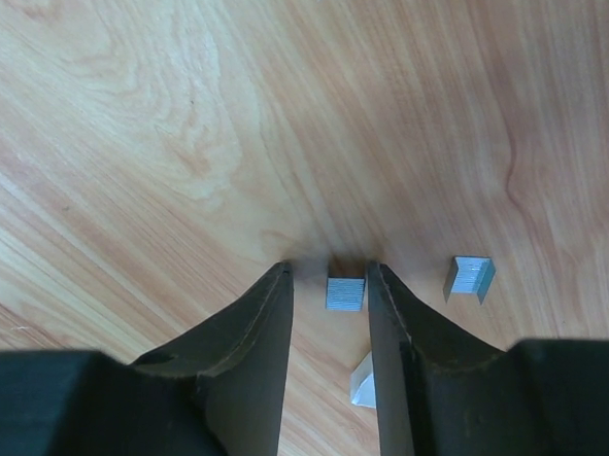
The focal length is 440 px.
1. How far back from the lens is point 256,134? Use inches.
Roughly 4.7 inches.
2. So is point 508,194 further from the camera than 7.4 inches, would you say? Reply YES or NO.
NO.
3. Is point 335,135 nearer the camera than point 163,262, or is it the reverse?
Point 335,135.
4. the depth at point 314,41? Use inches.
Roughly 4.0 inches.
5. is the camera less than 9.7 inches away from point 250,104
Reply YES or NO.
YES.
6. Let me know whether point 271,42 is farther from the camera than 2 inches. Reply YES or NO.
YES.
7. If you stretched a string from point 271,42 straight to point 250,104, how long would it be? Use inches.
Roughly 0.7 inches.
